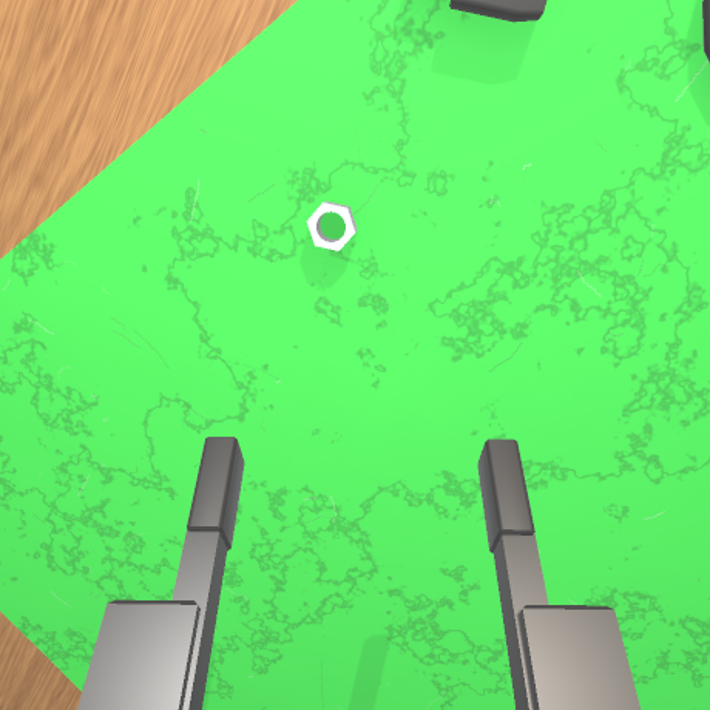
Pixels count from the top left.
- depth check: the surface at (473, 530) beyond the nut at pixel (317, 229)?
- yes
- From this vantage point, how far off is the surface at (652, 324)? No need to be exact.
- roughly 0.17 metres
- Tell me the distance from the viewpoint to the surface at (125, 162). No need to be exact.
- roughly 0.17 metres
